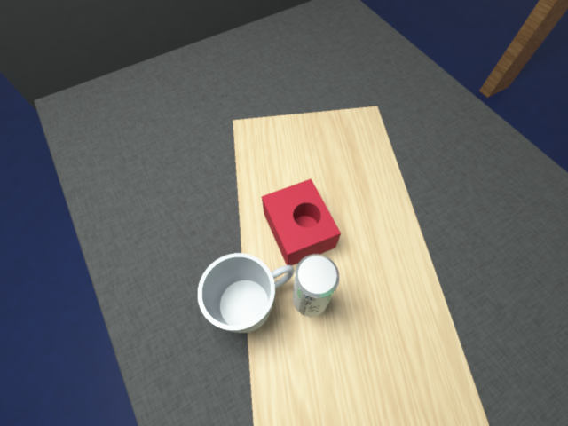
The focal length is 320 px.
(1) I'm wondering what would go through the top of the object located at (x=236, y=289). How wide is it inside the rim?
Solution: Approximately 3.5 inches.
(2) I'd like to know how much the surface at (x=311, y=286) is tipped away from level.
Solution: Approximately 1 deg.
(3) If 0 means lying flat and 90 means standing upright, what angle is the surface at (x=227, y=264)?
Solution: Approximately 86 deg.
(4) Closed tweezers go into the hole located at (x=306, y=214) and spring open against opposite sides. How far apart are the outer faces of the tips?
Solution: Approximately 1.7 inches.
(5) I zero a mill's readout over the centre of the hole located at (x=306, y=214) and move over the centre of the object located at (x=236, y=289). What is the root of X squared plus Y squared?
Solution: Approximately 6.2 inches.
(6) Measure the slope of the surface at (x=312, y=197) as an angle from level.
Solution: Approximately 0 deg.
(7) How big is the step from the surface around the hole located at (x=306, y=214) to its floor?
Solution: Approximately 1.8 inches.
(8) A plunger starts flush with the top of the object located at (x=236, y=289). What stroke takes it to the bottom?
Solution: Approximately 3.4 inches.
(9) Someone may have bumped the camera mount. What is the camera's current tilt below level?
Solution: Approximately 63 deg.
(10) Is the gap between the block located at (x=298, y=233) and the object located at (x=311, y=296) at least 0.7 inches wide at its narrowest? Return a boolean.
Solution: True
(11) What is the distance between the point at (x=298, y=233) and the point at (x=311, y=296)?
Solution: Approximately 5.1 inches.
